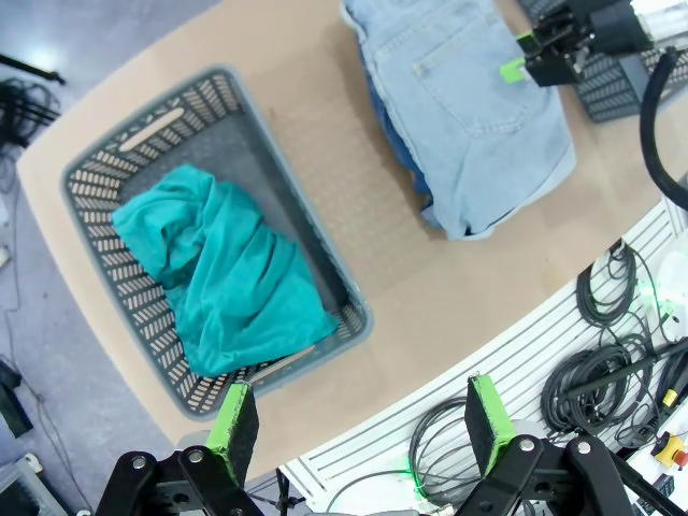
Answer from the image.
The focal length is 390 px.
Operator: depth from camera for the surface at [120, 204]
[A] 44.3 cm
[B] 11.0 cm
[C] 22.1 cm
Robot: [A]
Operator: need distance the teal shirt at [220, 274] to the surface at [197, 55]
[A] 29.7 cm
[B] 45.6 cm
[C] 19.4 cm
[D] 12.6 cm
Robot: [A]
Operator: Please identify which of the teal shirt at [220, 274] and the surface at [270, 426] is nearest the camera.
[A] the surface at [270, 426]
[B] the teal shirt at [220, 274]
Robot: [B]
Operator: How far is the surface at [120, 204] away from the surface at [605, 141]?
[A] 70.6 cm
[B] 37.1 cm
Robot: [A]
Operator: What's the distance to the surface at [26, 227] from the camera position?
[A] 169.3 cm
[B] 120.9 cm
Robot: [B]
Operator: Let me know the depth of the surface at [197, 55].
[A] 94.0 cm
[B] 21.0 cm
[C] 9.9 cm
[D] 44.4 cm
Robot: [D]
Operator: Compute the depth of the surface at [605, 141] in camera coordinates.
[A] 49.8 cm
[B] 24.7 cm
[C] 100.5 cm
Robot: [A]
